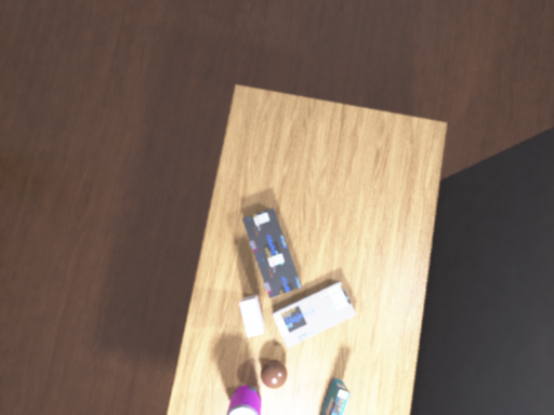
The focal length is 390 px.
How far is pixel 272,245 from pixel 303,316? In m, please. 0.162
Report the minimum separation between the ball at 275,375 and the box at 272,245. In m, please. 0.124
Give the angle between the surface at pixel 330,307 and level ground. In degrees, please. 0
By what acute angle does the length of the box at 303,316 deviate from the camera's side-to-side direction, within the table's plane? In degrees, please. 25
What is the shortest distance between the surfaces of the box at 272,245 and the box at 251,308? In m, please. 0.025
